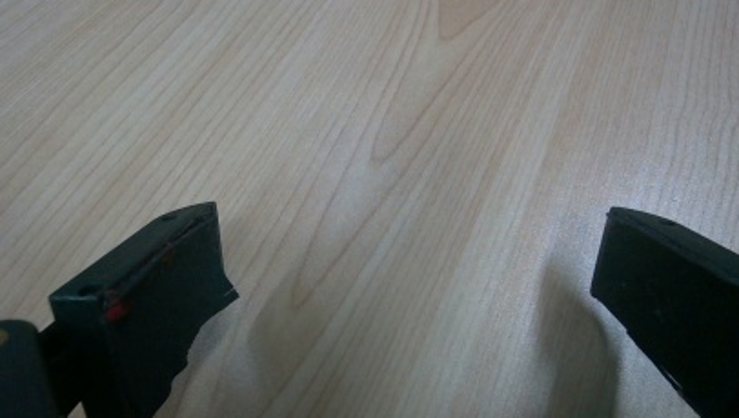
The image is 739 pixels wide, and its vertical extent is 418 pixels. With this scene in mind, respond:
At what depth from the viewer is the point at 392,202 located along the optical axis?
0.380 feet

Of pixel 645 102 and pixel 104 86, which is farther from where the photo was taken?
pixel 104 86

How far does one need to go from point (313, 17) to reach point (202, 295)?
0.403ft

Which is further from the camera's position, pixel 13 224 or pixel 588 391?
pixel 13 224

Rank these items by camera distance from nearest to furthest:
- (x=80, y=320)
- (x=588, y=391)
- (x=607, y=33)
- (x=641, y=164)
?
(x=80, y=320), (x=588, y=391), (x=641, y=164), (x=607, y=33)

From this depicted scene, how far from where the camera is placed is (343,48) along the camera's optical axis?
5.81 inches

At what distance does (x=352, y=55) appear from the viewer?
0.145m

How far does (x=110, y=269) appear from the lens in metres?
0.062

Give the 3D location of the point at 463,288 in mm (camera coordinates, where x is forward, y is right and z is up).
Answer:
(103, 24, -21)

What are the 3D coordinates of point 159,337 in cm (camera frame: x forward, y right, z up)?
(6.9, -3.7, -2.2)

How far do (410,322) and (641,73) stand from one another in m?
0.112

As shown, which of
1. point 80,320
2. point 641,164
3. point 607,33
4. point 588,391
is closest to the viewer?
point 80,320

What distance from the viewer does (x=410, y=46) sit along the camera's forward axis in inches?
5.68

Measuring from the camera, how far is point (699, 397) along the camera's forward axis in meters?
0.064

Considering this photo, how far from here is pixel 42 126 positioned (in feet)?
0.479

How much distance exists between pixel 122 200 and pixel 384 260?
0.287 feet

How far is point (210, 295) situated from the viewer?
0.085m

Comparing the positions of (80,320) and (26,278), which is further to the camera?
(26,278)

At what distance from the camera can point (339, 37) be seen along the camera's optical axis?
0.151 meters

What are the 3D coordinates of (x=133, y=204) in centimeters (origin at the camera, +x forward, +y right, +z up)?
(12.5, -7.5, 0.1)

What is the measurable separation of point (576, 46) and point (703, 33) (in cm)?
4.2

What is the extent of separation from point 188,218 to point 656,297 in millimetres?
90

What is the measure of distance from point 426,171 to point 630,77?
0.076m
